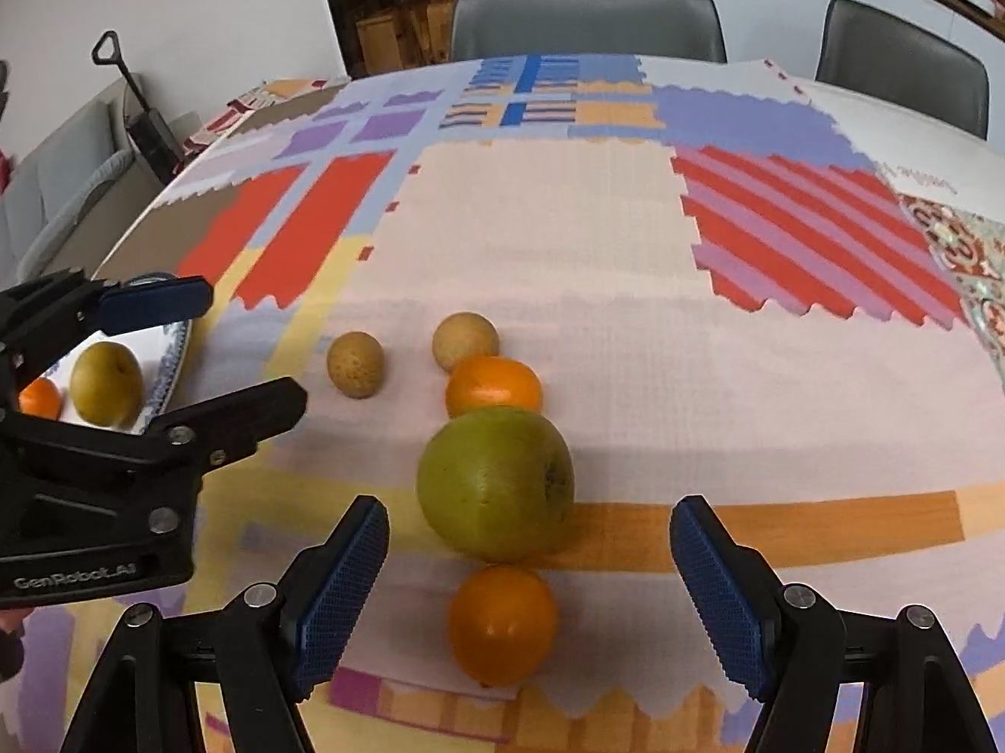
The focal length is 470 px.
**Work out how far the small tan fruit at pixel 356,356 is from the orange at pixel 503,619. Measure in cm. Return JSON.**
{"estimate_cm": 11.8}

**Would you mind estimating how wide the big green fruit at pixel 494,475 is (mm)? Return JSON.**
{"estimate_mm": 46}

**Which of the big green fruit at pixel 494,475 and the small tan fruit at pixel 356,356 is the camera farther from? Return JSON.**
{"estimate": "small tan fruit"}

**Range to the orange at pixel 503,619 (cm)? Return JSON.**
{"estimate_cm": 11.3}

